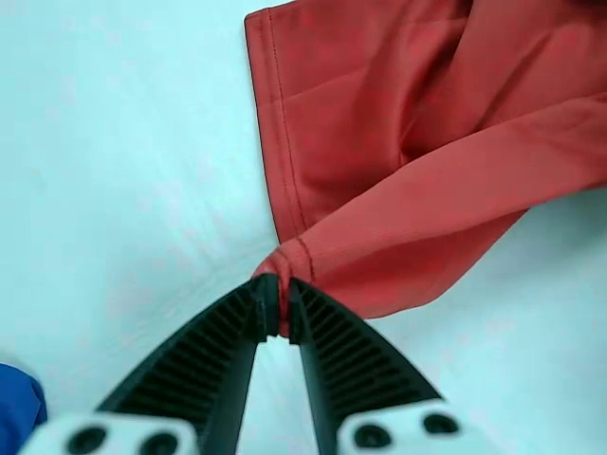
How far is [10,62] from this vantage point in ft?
1.185

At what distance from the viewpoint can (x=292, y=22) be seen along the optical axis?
0.271 metres

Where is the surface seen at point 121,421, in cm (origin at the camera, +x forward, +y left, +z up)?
(7.3, 3.1, -3.3)

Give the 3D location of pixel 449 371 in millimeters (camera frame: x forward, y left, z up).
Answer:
(237, -80, -79)

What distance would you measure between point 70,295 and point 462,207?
28.8 centimetres

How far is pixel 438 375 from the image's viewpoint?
9.41 inches

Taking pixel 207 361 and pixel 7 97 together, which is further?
pixel 7 97

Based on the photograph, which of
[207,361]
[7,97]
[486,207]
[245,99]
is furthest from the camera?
[7,97]

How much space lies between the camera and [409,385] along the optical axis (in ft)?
0.283

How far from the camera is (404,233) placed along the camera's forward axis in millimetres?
172

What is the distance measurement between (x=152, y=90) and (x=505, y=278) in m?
0.263

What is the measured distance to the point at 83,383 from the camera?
31.5cm

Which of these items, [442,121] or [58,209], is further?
[58,209]

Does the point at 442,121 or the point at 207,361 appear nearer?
the point at 207,361

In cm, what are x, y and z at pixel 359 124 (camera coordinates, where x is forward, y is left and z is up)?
(25.1, -3.3, 6.1)

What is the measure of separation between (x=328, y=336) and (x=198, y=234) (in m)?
0.202

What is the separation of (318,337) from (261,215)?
0.580 ft

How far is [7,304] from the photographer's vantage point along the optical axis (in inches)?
13.50

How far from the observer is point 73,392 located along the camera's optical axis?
31.7 cm

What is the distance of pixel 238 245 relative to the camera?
281 millimetres

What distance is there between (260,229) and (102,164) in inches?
5.45

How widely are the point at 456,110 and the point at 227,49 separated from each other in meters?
0.158

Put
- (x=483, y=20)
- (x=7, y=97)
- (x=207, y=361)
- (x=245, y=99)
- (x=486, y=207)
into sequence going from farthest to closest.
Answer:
(x=7, y=97)
(x=245, y=99)
(x=483, y=20)
(x=486, y=207)
(x=207, y=361)
